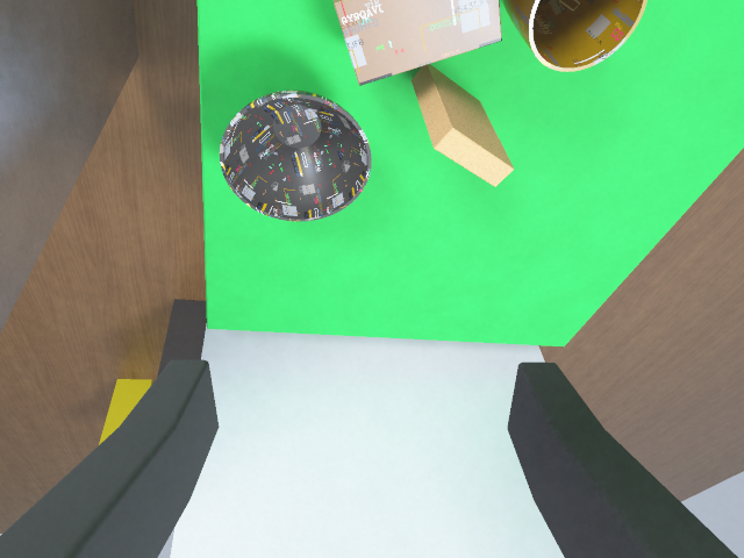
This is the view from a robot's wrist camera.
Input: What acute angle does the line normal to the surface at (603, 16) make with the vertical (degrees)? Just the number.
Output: 89
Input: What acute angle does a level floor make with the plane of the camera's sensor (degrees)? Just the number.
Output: 49
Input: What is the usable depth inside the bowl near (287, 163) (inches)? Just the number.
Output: 2.6
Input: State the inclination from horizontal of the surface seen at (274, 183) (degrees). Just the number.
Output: 56
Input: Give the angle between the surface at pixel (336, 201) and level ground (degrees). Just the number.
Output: 71
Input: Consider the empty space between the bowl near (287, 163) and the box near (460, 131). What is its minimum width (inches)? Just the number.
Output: 2.1
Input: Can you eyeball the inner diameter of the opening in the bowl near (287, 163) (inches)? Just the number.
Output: 5.3
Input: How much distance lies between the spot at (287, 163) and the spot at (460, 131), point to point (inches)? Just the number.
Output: 8.0
